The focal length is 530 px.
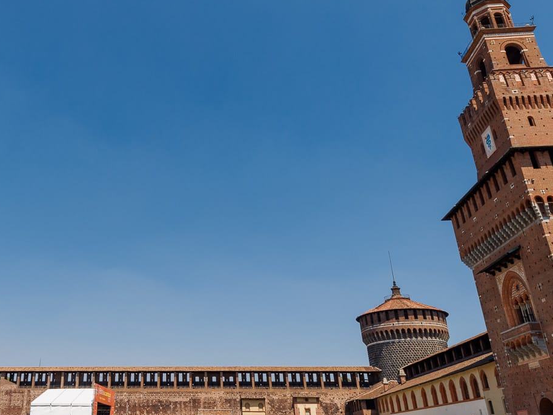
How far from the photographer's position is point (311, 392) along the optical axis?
65660mm

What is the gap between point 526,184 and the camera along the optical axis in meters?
35.4

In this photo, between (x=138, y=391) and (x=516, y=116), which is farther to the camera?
(x=138, y=391)

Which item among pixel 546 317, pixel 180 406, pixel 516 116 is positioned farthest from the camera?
pixel 180 406

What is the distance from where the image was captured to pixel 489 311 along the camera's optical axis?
4173 centimetres

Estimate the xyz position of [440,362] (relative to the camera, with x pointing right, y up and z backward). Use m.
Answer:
(14.00, -14.12, -55.43)

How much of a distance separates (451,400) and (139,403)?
33901mm

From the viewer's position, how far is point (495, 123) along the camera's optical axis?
42.7m

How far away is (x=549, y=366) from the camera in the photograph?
34.6 meters

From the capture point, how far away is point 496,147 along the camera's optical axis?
42816 millimetres

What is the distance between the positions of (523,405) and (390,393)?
80.6ft

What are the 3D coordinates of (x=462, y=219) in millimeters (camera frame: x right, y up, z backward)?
(13109, -671, -44970)

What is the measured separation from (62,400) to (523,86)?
131 ft

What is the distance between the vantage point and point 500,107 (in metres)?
41.7

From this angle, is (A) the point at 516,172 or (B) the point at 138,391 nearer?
(A) the point at 516,172

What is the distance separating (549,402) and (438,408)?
55.9 feet

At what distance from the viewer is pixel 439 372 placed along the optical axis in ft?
168

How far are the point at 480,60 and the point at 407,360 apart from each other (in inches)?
1333

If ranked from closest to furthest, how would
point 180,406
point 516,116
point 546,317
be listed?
point 546,317
point 516,116
point 180,406

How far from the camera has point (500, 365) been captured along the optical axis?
39839mm

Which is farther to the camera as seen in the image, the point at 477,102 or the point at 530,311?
the point at 477,102

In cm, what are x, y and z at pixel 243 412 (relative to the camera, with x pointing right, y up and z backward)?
(-473, -2355, -6388)

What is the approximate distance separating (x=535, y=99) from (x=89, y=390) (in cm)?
3802
